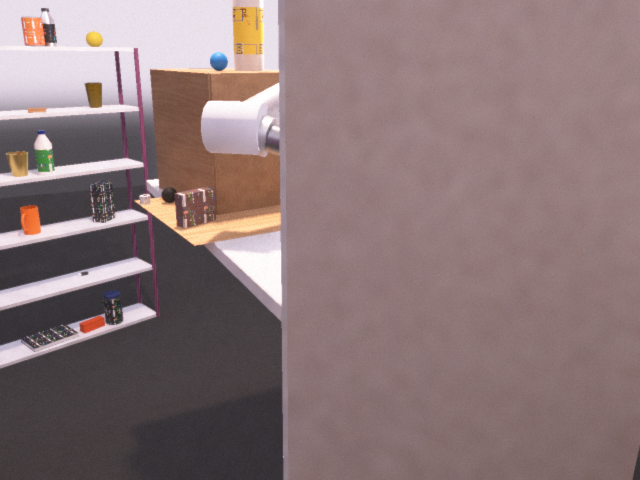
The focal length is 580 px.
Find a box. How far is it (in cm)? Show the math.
Position in the image: (195, 207)
Edge pixels: (175, 208), (214, 206)
Apparent size = √((214 − 175)² + (208 − 206)²) = 39 px
Actual size ≈ 9.0 cm
Distance from the camera = focal length × actual size ÷ apparent size = 580 × 9.0 ÷ 39 = 133.8 cm
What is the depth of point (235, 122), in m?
1.115
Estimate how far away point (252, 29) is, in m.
1.422
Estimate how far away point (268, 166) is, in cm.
140.5
